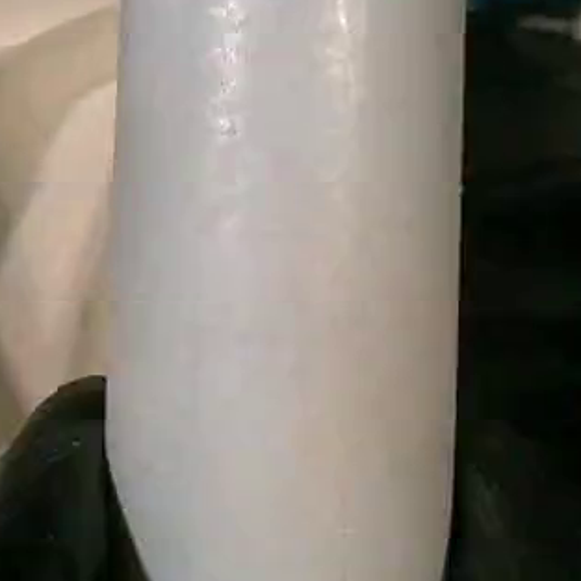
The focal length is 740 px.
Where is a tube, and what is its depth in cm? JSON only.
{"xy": [290, 127], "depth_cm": 7.2}
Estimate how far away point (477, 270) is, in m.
0.304
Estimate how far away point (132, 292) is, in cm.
8.0
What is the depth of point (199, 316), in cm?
7.4
